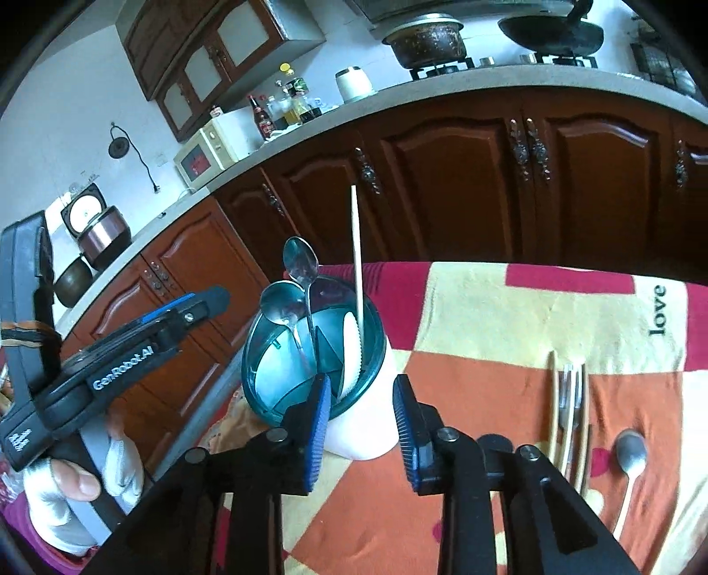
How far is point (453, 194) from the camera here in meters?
0.600

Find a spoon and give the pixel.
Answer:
[630,456]

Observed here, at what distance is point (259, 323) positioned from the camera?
0.226 metres

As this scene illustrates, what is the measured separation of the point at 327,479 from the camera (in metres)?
0.234

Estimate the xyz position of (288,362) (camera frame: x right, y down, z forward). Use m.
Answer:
(-0.061, 0.044, 0.239)

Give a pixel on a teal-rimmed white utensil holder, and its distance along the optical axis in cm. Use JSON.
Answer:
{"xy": [350, 398], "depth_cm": 15.9}

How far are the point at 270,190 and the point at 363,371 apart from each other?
894 mm

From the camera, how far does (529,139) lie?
39.9cm

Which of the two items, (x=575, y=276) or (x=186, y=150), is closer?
(x=575, y=276)

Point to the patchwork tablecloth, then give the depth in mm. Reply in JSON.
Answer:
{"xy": [509, 319], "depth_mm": 256}

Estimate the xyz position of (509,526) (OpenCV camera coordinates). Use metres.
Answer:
(0.044, 0.061, 0.052)

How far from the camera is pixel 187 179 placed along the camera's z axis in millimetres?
1248

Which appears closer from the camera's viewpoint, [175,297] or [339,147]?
[339,147]

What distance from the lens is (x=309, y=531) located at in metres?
0.195

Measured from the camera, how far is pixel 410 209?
27.36 inches

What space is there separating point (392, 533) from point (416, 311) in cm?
24.1

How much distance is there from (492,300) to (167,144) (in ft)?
6.236

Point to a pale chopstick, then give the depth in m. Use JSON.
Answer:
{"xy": [356, 248], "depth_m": 0.183}

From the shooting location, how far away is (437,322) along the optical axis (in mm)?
302

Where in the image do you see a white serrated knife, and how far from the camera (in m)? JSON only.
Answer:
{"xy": [354, 350], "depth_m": 0.155}

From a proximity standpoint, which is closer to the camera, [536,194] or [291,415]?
[291,415]

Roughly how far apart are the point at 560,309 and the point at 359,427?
0.228m
